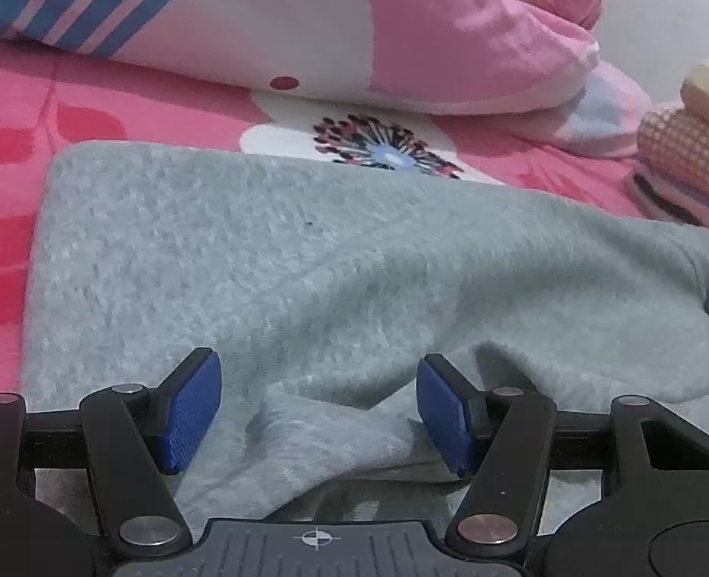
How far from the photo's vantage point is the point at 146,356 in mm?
165

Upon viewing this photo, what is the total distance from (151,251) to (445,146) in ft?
1.23

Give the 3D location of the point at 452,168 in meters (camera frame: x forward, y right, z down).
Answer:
(0.484, 0.085, -0.103)

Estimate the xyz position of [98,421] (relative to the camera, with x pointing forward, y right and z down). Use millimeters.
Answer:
(86, -41, 23)

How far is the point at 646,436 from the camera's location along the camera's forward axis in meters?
0.09

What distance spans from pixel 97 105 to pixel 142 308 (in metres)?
0.23

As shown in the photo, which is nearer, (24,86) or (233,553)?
(233,553)

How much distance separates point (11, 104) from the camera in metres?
0.30

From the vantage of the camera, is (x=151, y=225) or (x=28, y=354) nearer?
(x=28, y=354)

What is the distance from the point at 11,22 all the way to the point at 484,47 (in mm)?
378

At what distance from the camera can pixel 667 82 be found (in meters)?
1.51

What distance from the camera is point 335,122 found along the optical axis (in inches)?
18.24

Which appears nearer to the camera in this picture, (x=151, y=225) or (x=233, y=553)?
(x=233, y=553)

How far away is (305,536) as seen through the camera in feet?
0.21

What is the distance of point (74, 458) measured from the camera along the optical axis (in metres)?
0.09

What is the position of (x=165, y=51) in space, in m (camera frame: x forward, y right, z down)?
(0.372, -0.137, -0.170)

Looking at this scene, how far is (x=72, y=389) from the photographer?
148mm

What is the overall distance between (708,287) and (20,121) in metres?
0.48

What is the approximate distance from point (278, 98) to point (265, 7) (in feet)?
0.33

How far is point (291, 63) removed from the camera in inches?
15.96

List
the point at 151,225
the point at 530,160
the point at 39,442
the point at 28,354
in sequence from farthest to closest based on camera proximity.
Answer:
1. the point at 530,160
2. the point at 151,225
3. the point at 28,354
4. the point at 39,442

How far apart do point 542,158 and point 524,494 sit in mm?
594

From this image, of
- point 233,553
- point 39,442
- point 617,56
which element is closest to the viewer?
point 233,553
